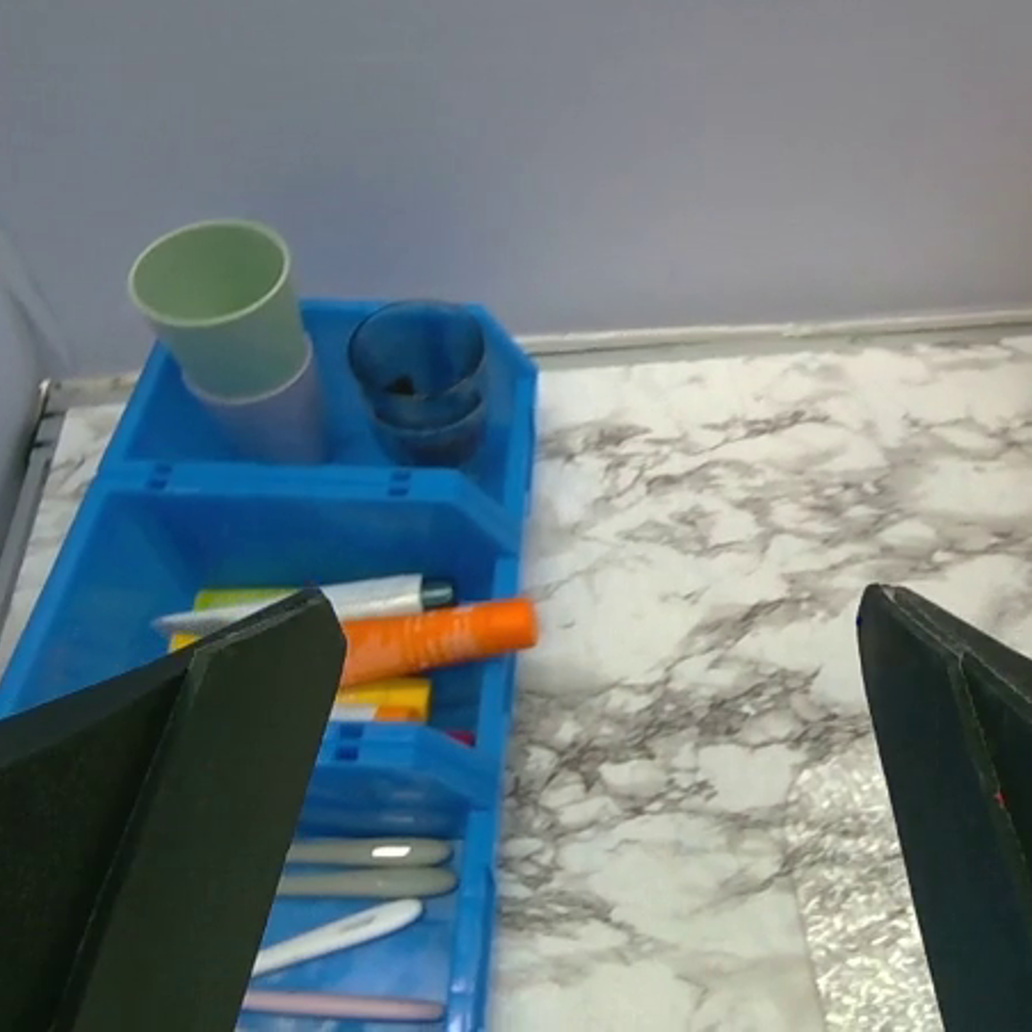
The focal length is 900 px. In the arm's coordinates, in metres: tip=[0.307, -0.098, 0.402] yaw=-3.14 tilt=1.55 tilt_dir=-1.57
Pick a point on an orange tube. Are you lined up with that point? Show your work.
Orange tube: at (416, 642)
Going straight down, the gripper lands at: (580, 1009)
Error right in the picture ≈ -0.096 m
Error up in the picture ≈ 0.165 m
Picture right, in the arm's axes = (cos(yaw), sin(yaw)) = (cos(-3.14), sin(-3.14)) = (-1.000, -0.002)
Picture up, in the arm's axes = (-sin(yaw), cos(yaw)) = (0.002, -1.000)
Move = error right × picture right + error up × picture up = -0.096 × (-1.000, -0.002) + 0.165 × (0.002, -1.000) = (0.096, -0.165) m
Target = tip + move = (0.307, -0.098) + (0.096, -0.165) = (0.403, -0.263) m
Length of the move = √(0.096² + (-0.165)²) = 0.191 m
Lined up (within 0.02 m)? 0.191 ≥ 0.02, so no
